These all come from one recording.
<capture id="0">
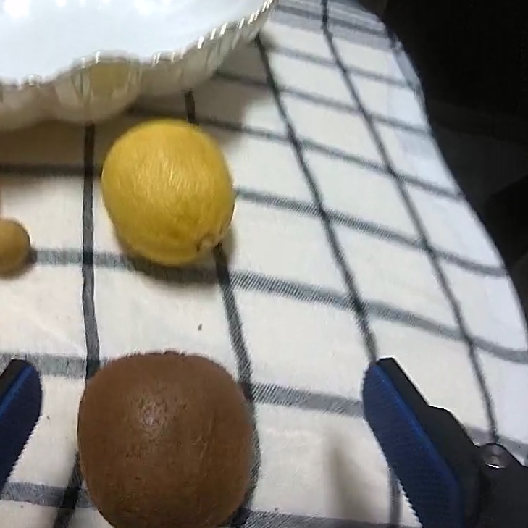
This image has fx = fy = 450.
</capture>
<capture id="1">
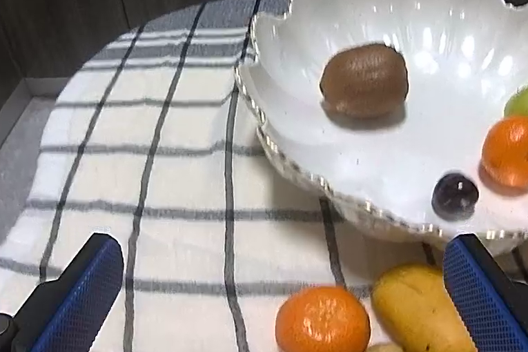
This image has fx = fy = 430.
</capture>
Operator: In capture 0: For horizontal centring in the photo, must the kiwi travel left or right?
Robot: right
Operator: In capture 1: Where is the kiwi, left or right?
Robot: right
